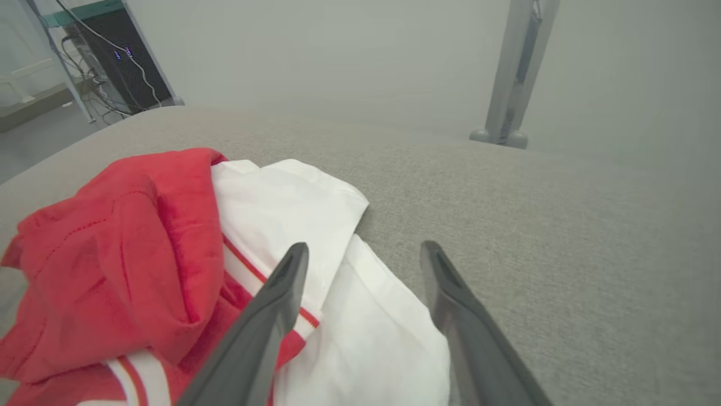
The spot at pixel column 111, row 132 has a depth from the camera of 43 centimetres.
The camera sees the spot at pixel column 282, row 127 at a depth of 38 centimetres.
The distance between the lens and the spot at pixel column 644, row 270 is 17 centimetres.
